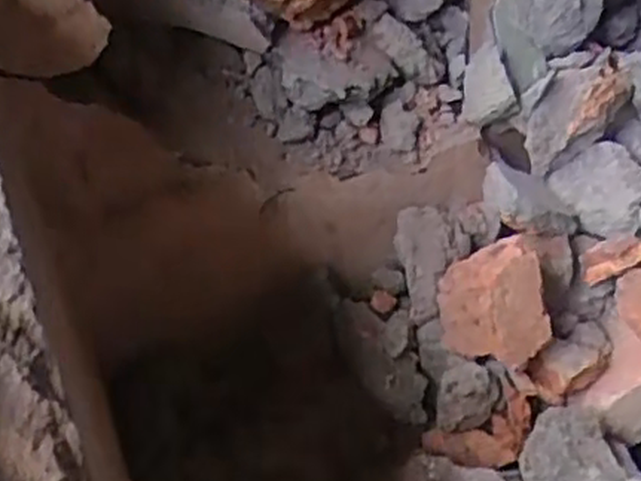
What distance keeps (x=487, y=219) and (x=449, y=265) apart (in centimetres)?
4.9

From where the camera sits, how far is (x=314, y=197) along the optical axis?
49.1cm

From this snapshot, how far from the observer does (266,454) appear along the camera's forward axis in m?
0.475

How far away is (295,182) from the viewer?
18.85 inches

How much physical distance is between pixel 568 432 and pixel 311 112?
0.741 ft

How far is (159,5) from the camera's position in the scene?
1.480 ft

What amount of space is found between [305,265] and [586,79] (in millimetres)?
213

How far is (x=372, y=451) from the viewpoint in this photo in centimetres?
47.4

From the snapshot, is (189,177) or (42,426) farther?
(189,177)

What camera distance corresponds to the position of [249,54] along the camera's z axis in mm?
486

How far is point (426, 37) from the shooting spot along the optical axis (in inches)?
22.08

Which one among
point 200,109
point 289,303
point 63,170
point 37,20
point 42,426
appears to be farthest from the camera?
point 289,303

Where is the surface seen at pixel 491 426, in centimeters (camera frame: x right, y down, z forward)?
(9.8, 10.6, 47.6)

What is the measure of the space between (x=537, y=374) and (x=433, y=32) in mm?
240

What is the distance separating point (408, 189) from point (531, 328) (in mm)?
120

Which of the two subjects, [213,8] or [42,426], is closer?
[42,426]

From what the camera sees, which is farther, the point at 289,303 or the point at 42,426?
the point at 289,303

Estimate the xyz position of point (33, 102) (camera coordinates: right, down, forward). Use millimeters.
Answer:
(-130, -63, 384)

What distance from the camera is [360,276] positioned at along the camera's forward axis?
0.546 m

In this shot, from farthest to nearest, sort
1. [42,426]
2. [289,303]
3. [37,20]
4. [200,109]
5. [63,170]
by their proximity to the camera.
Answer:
[289,303] → [200,109] → [63,170] → [37,20] → [42,426]

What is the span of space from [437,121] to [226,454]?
237 millimetres

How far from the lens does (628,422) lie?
0.475 metres

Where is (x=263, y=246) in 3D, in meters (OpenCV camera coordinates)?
(-0.032, 0.003, 0.490)
